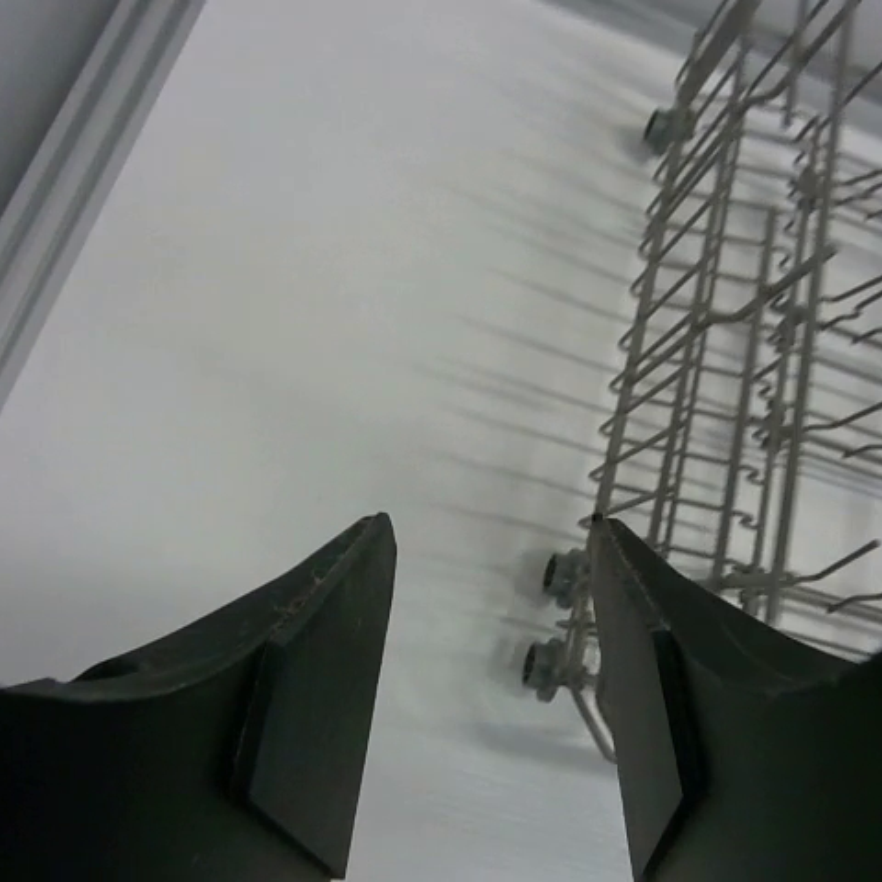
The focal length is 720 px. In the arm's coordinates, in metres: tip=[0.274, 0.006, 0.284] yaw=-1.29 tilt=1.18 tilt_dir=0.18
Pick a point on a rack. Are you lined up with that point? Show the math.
Rack: pixel (809, 350)
Spot straight below the gripper: (390, 618)
Error right in the picture ≈ 0.118 m
Error up in the picture ≈ 0.072 m
Picture right, in the arm's axes = (cos(yaw), sin(yaw)) = (cos(-1.29), sin(-1.29)) = (0.277, -0.961)
Picture up, in the arm's axes = (-sin(yaw), cos(yaw)) = (0.961, 0.277)
Move = error right * picture right + error up * picture up = 0.118 * (0.277, -0.961) + 0.072 * (0.961, 0.277) = (0.102, -0.093) m
Target = tip + move = (0.274, 0.006) + (0.102, -0.093) = (0.376, -0.087) m
Distance to move = sqrt(0.102^2 + (-0.093)^2) = 0.138 m
Lined up (within 0.02 m)? 0.138 >= 0.02, so no
